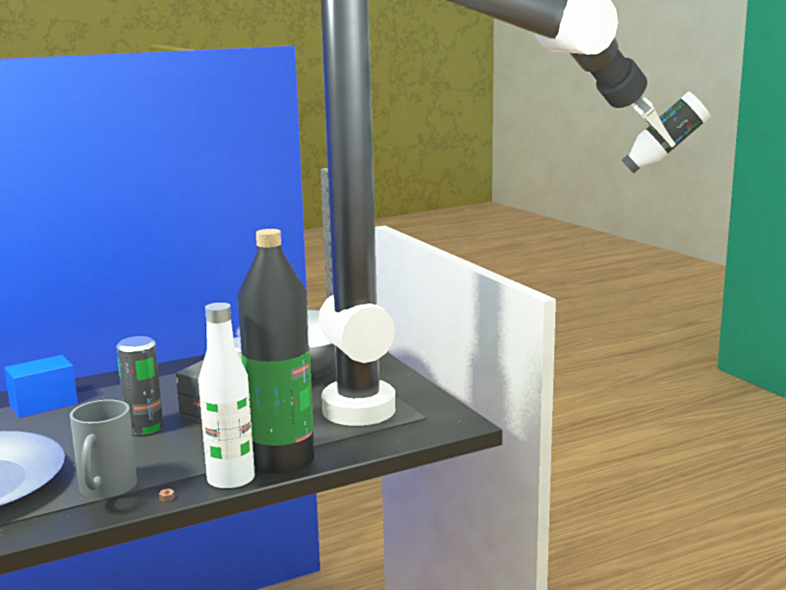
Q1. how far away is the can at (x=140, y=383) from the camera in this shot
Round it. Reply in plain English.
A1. Approximately 1.4 metres.

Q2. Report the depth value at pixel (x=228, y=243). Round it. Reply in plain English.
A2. I'd estimate 1.9 metres.

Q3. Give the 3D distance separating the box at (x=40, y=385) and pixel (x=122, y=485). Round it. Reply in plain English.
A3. Looks like 0.3 metres.

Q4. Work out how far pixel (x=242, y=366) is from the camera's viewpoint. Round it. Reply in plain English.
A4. It's about 1.2 metres away.

